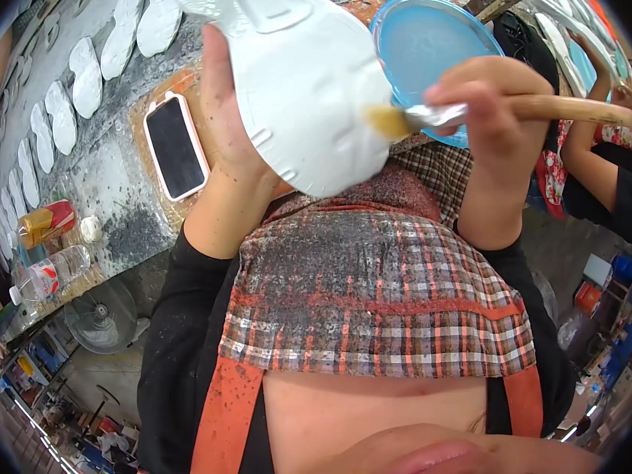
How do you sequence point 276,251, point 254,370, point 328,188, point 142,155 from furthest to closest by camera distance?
point 142,155 > point 276,251 > point 328,188 > point 254,370

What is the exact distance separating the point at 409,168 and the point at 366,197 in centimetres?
17.1

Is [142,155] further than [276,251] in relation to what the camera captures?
Yes

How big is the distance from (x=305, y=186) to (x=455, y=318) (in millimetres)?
148

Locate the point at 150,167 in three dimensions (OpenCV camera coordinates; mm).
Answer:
(-264, -111, 310)

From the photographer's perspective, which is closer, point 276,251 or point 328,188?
point 328,188

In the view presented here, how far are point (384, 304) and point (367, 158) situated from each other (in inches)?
4.20

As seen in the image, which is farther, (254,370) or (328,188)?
(328,188)

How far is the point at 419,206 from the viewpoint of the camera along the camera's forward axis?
320 millimetres

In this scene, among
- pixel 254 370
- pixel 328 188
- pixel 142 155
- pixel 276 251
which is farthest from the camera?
pixel 142 155

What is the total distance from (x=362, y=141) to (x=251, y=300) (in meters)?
0.14

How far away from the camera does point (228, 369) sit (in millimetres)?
143

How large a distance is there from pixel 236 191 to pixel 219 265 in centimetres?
10.4

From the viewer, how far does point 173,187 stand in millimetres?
304

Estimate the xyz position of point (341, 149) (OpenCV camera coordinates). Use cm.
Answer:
(1.8, -5.9, 15.5)

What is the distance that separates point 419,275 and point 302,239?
10.3 cm

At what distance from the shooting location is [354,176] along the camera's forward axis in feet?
0.57

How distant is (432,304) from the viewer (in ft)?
0.53

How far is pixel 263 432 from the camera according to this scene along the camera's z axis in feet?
0.39

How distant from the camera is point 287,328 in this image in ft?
0.52

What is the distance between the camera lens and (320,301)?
166mm

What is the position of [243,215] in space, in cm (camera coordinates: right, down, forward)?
(-6.6, -2.0, 21.6)

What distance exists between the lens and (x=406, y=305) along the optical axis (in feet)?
0.55
